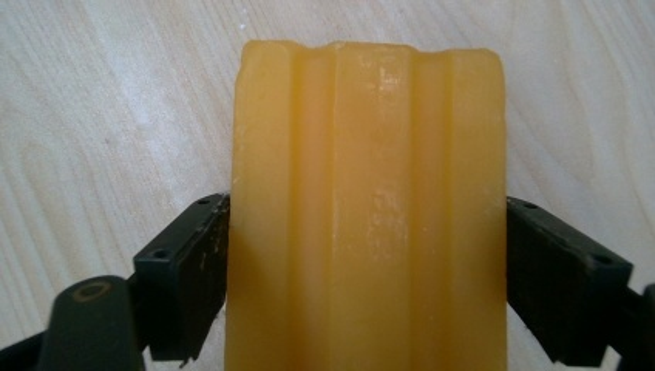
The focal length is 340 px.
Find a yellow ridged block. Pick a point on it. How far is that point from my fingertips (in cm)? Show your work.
Where the fingertips would meet: at (353, 204), depth ≈ 11.2 cm
Yellow ridged block: at (366, 266), depth ≈ 7.7 cm
Forward = object depth − fingertip depth = 7.7 − 11.2 = -3.5 cm
Right of the fingertips ≈ 0.0 cm
Down from the fingertips ≈ 1.2 cm
Distance = √(forward² + right² + down²) = √((-3.5)² + 0.0² + 1.2²) = 3.7 cm
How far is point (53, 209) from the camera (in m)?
0.111
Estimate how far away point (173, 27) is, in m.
0.116
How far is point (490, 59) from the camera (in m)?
0.082
